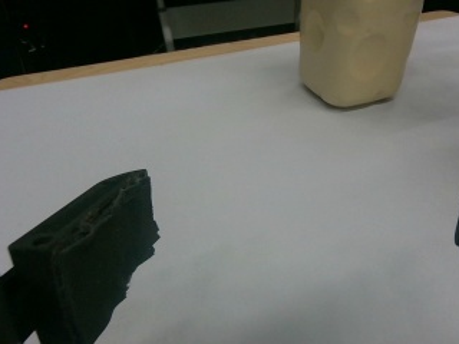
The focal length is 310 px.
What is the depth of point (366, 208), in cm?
19.7
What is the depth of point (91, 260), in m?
0.06
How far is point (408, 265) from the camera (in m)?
0.17
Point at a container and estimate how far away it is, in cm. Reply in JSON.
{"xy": [359, 49], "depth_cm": 24.8}
